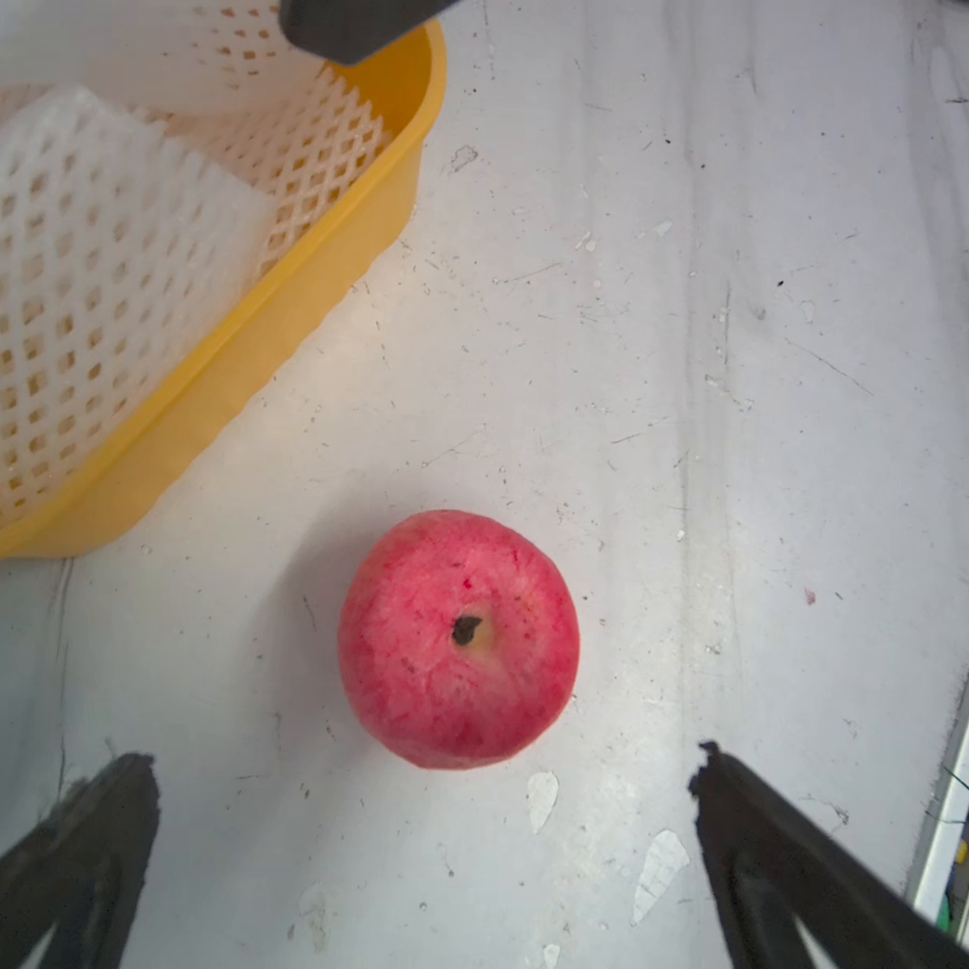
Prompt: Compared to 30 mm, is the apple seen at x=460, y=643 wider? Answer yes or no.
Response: yes

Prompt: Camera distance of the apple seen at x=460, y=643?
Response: roughly 14.4 cm

